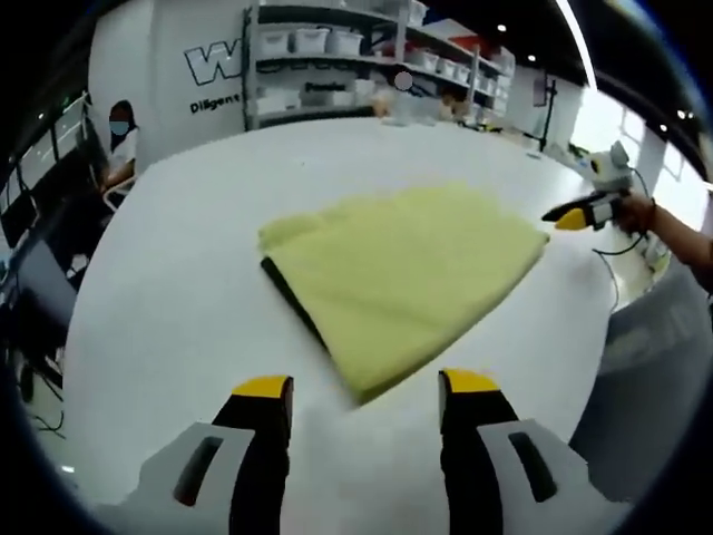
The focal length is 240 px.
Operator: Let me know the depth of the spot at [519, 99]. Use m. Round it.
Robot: Maybe 3.38 m.
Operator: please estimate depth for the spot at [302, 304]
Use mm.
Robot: Its depth is about 197 mm.
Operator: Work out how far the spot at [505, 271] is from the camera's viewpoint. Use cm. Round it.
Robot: Estimated at 25 cm.
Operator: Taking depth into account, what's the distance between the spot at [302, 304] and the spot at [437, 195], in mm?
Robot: Around 287 mm.
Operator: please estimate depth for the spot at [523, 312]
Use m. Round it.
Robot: I'd say 0.20 m.
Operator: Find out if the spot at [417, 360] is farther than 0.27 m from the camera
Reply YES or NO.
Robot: NO
